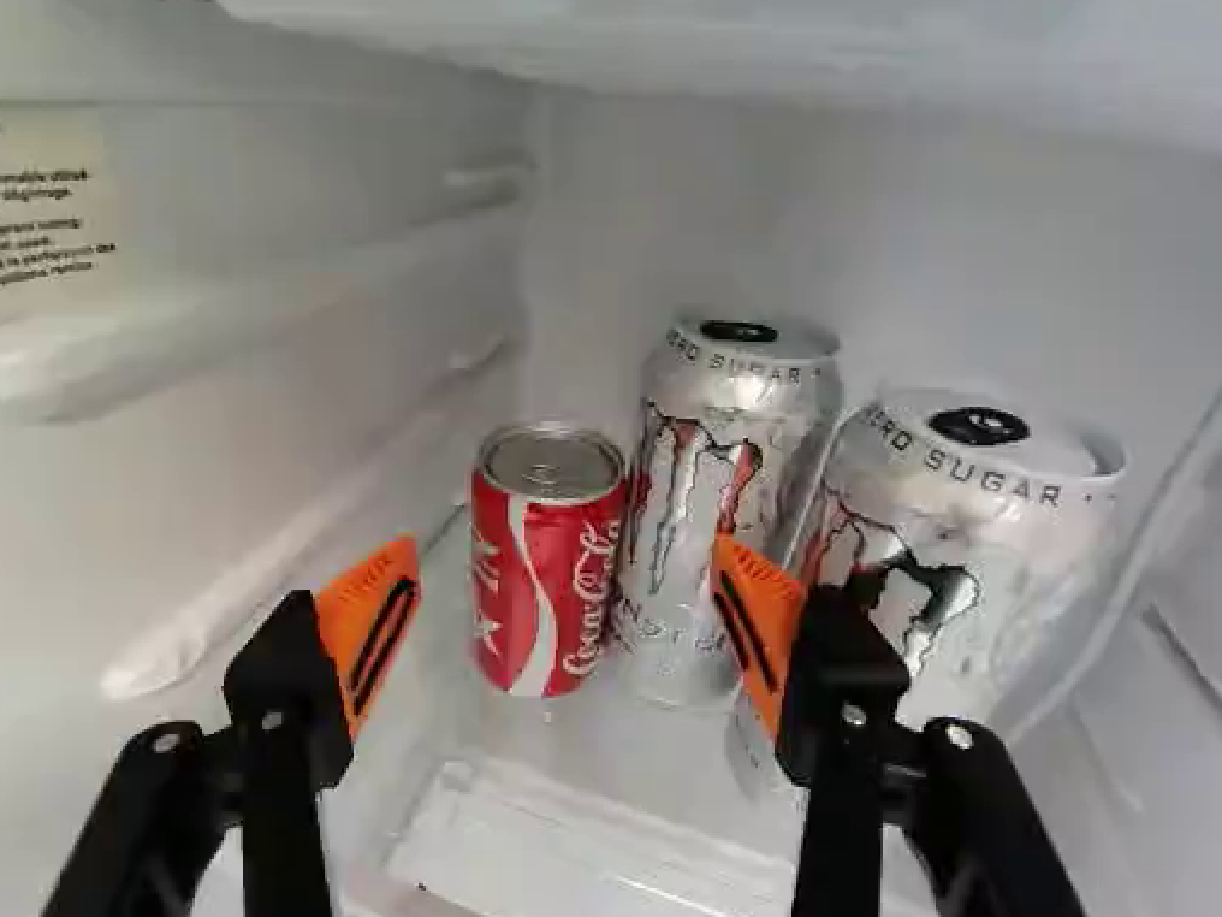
longest dimension the red can seen at (x=547, y=569)
I need it in inches. Roughly is fine. Just the number.
4
I need the width of the red can seen at (x=547, y=569). I need it in inches. Roughly is fine. Just the number.
2
Next, the distance between the tall silver can seen at (x=681, y=549) and the white shelf. I need it in inches. Roughly is fine. Just the number.
6
